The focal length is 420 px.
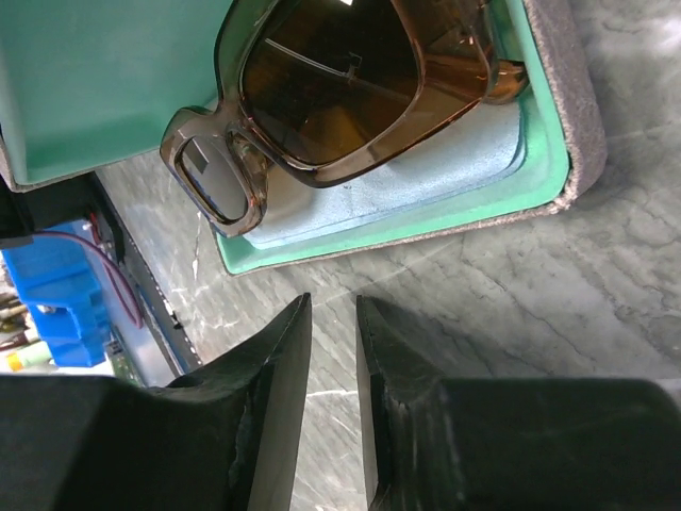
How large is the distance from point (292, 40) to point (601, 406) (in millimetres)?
84

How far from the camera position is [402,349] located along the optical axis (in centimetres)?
9.4

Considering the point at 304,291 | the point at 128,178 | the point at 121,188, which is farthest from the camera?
the point at 121,188

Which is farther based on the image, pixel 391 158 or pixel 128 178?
pixel 128 178

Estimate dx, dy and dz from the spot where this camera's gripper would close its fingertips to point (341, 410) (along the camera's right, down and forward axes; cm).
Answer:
(0.2, 5.4, 4.4)

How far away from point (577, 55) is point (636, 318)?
0.051 metres

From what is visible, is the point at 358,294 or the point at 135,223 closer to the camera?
the point at 358,294

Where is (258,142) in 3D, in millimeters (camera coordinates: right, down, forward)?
(-23, -29, 108)

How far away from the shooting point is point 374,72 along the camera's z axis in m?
0.081

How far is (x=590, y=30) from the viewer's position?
72 mm

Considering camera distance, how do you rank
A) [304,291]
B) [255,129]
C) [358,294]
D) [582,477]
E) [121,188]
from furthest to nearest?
[121,188], [304,291], [358,294], [255,129], [582,477]

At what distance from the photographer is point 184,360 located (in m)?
0.411

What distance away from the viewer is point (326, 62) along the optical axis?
0.086m

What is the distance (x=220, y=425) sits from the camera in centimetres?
5.5

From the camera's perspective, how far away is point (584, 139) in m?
0.067

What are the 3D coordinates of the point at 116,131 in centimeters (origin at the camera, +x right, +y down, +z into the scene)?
(-8.3, -4.4, 14.9)

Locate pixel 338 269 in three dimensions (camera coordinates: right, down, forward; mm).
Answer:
(-3, 6, 156)

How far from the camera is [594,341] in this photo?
0.090m

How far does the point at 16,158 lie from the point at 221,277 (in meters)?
0.137

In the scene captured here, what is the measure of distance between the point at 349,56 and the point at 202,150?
70 mm

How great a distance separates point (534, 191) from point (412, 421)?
48 mm

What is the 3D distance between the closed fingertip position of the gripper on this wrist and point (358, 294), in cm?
1.0

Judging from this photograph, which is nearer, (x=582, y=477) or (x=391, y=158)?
(x=582, y=477)

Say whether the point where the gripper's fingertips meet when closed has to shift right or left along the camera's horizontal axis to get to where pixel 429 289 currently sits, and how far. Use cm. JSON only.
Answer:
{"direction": "right", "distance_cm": 2.9}

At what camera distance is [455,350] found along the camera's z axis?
12.4cm

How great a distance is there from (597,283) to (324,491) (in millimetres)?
219

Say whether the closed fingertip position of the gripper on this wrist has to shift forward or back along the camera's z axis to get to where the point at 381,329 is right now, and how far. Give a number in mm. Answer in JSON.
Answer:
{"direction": "back", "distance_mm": 41}
